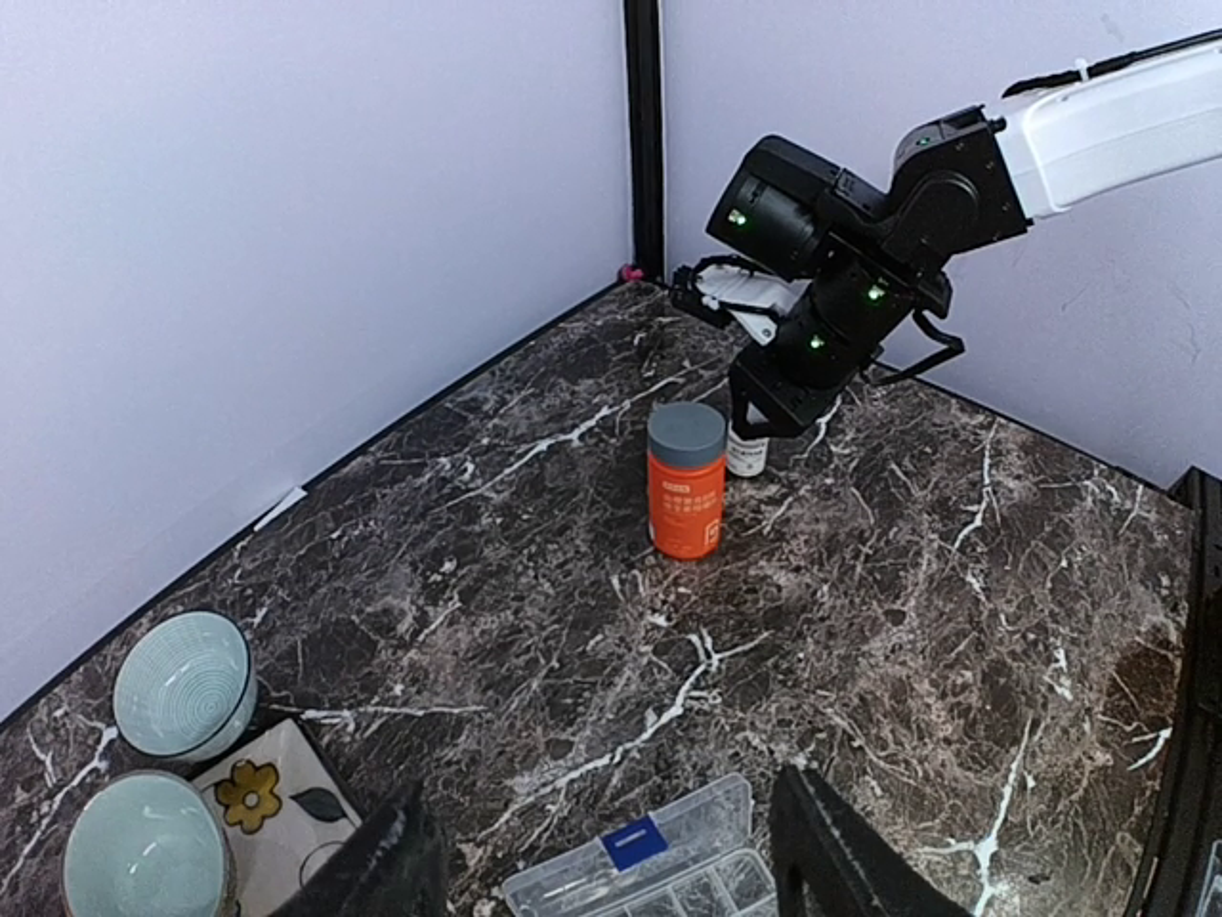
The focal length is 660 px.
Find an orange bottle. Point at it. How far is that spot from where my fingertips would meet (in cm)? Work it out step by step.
Where the fingertips would meet: pixel (610, 809), depth ≈ 9.2 cm
Orange bottle: pixel (684, 428), depth ≈ 42.0 cm
Forward = object depth − fingertip depth = 42.0 − 9.2 = 32.8 cm
Right of the fingertips ≈ 5.5 cm
Down from the fingertips ≈ -7.5 cm
Distance = √(forward² + right² + down²) = √(32.8² + 5.5² + (-7.5)²) = 34.1 cm
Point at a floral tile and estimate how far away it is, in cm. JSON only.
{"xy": [287, 816], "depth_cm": 32.9}
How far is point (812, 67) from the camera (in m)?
0.581
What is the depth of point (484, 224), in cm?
64.0
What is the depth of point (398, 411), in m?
0.650
